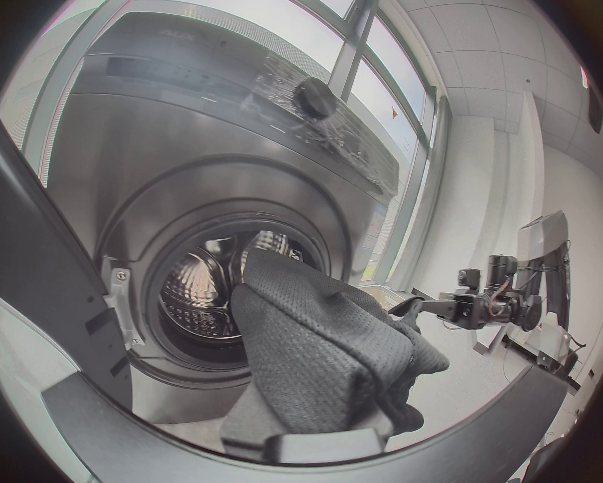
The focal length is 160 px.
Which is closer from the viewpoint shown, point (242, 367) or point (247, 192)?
point (247, 192)

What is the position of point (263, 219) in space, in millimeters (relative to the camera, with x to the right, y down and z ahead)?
(-50, -29, 214)

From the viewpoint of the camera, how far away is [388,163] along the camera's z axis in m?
0.320

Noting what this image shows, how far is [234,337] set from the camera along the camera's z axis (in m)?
0.347

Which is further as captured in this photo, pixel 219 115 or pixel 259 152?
pixel 259 152

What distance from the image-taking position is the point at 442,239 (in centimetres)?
176.0

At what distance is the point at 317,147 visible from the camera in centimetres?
21.0

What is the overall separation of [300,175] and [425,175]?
228.5cm

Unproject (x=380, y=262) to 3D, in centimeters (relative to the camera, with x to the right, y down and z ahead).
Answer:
(99.0, 26.2, 195.0)

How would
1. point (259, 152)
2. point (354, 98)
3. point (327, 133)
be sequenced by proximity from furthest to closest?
point (354, 98) > point (327, 133) > point (259, 152)

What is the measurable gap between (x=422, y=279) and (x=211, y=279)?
2449mm

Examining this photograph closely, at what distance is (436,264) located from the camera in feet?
5.917

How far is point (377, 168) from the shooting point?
293mm

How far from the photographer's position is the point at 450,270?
1.675 metres

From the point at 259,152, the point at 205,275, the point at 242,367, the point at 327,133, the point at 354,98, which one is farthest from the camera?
the point at 354,98

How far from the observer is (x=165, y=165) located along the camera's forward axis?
12.7 cm

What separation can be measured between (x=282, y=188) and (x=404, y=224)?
6.597 feet

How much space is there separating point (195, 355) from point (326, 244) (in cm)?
32.8

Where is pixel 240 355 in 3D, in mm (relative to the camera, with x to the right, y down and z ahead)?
(-132, 251, 304)

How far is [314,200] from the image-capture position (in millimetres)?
251

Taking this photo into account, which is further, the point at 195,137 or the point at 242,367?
the point at 242,367

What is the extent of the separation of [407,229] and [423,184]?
0.607 metres

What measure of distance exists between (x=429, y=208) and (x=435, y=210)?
0.215 metres
